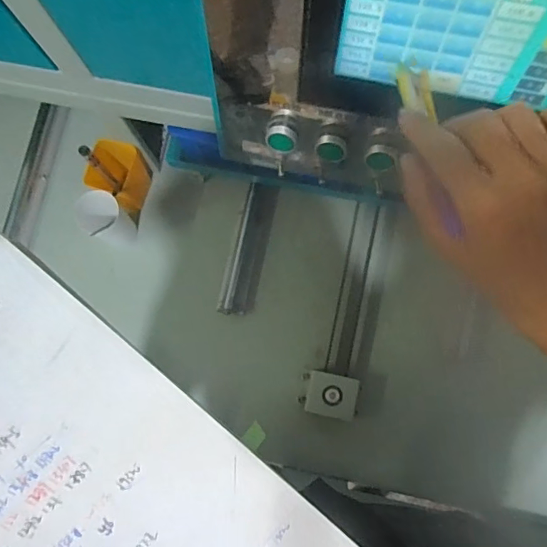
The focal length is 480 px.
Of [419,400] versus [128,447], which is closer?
[128,447]

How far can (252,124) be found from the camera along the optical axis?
432 millimetres

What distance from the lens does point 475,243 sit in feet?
0.86

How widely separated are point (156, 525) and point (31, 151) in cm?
74.1

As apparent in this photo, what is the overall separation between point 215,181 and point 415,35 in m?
0.51

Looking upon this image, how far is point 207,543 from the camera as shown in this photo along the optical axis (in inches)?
8.69

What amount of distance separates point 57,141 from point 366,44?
627mm

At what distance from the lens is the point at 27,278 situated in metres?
0.17

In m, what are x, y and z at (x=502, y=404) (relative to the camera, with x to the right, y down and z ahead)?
(0.332, 0.190, 0.679)

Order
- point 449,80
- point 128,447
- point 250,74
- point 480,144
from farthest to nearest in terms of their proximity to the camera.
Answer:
point 250,74 → point 449,80 → point 480,144 → point 128,447

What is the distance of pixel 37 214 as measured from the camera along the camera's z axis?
2.526 ft

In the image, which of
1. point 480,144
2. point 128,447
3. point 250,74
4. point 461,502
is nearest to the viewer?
point 128,447

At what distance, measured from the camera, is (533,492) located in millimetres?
648

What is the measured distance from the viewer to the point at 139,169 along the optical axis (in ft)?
2.46

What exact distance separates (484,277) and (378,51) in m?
0.17

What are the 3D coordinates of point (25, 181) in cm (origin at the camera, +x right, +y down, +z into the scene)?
(-39.9, -14.8, 77.3)

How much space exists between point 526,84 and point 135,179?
0.57m

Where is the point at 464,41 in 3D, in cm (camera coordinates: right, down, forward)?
(12.1, -14.7, 30.9)

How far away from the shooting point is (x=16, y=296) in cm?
16.5

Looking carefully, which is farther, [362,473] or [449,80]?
[362,473]

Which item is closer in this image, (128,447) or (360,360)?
(128,447)

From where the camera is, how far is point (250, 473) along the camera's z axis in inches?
8.93

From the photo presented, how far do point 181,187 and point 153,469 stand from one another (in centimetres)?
61.5
